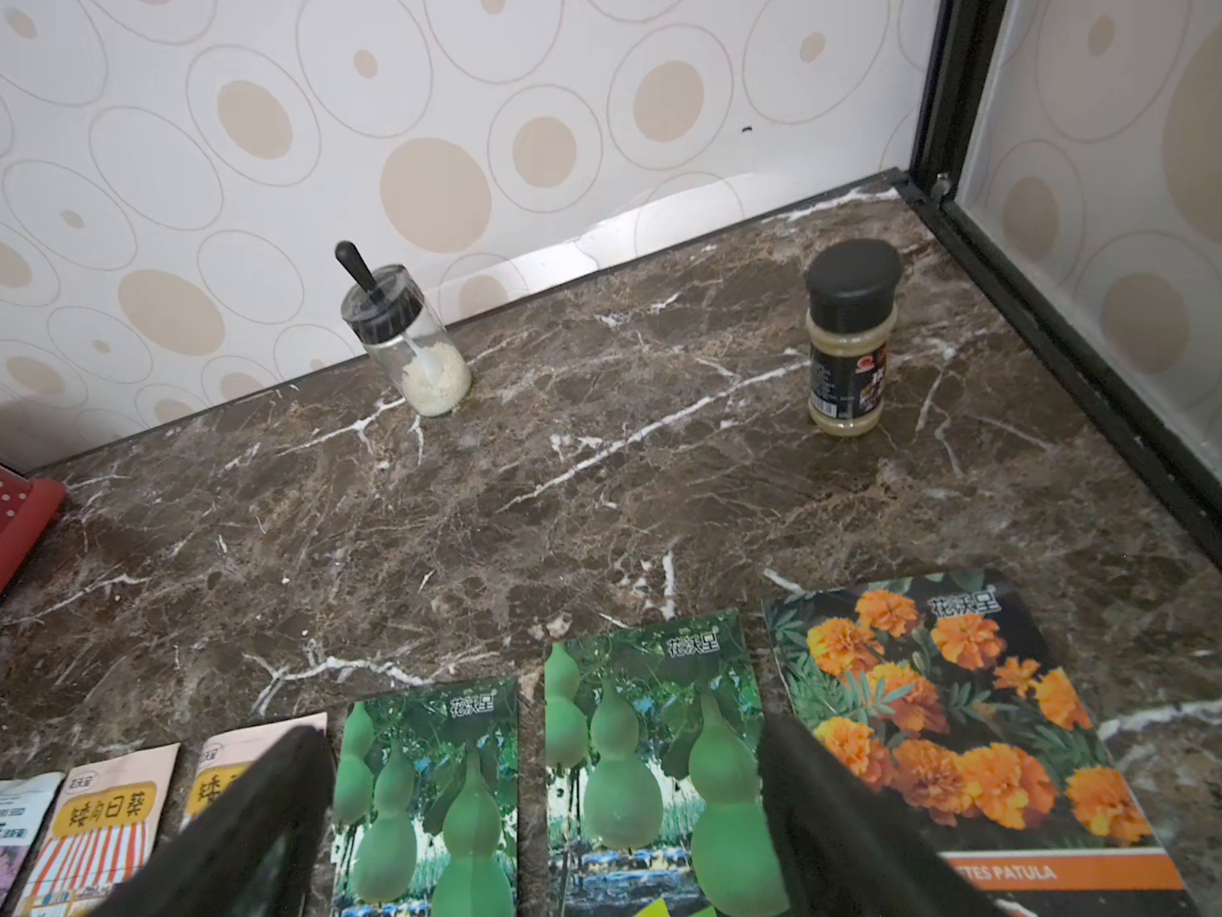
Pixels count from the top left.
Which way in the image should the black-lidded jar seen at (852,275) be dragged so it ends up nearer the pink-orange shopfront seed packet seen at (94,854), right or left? left
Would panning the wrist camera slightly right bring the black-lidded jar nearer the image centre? yes
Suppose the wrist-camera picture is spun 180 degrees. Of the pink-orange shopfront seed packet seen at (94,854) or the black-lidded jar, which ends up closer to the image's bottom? the black-lidded jar
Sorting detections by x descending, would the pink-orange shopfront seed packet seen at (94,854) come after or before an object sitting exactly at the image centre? after
